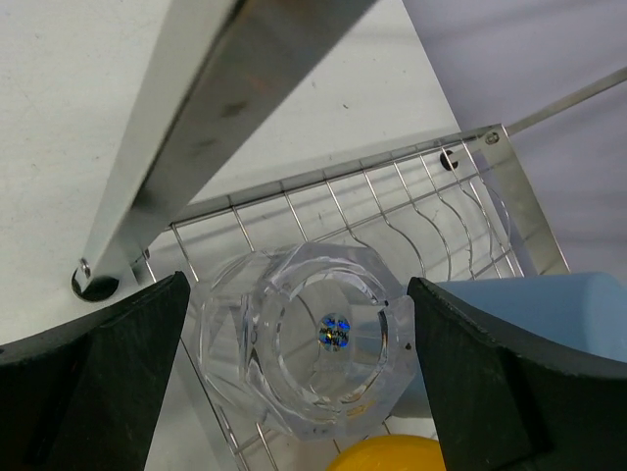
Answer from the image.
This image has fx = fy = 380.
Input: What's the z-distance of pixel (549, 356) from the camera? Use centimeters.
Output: About 7.4 centimeters.
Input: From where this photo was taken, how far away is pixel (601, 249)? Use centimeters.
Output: About 45.1 centimeters.
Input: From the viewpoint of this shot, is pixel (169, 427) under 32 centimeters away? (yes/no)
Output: Yes.
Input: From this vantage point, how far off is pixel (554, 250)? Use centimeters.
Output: About 41.4 centimeters.
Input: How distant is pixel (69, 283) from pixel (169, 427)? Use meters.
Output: About 0.099 meters.
